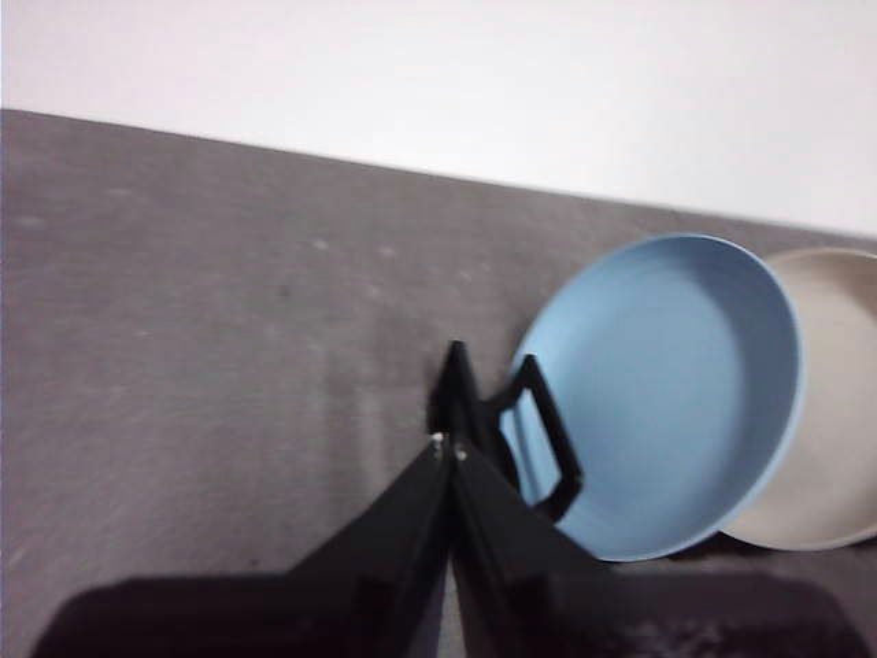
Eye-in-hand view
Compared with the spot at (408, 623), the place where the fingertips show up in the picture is higher.
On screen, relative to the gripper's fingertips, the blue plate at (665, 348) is higher.
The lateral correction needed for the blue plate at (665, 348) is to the right.
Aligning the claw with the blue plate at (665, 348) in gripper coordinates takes 13.7 cm right and 7.7 cm down.
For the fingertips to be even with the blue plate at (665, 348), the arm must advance 25.0 cm.
